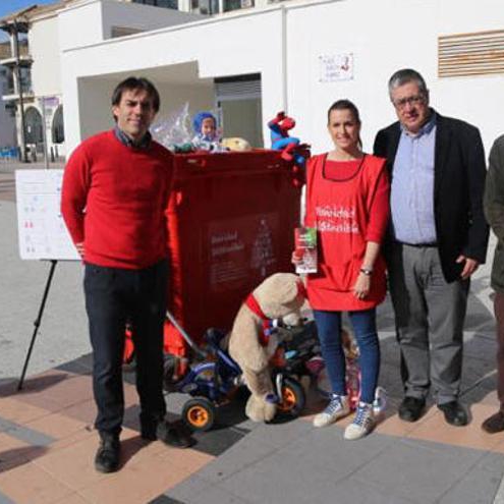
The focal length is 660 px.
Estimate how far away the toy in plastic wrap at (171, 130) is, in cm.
439.5
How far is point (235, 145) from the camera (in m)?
4.92
